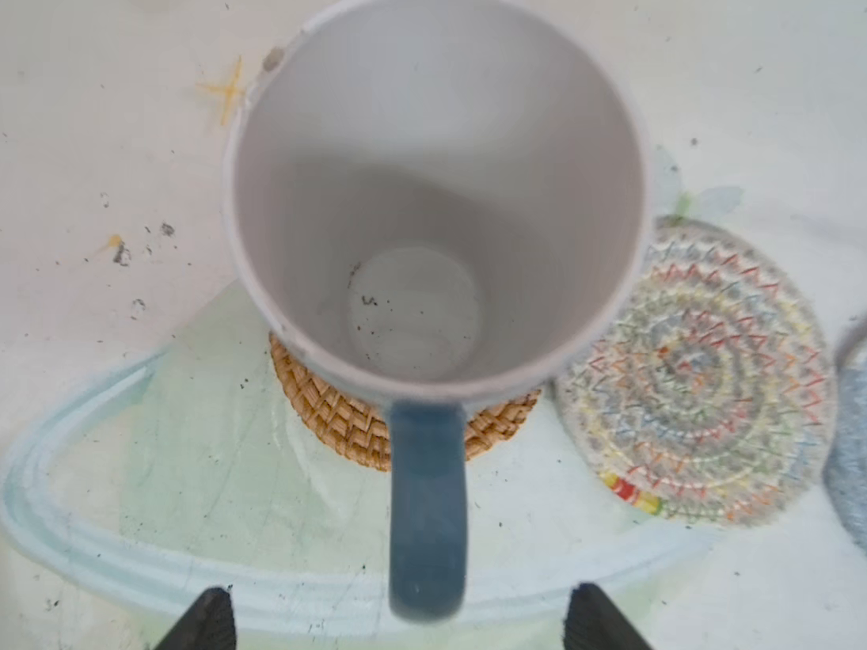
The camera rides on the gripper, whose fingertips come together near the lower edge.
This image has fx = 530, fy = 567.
To center on the tan woven coaster near (346, 418), the arm must translate left.
The axial distance from the jaws to the tan woven coaster near (346, 418) is 10 centimetres.
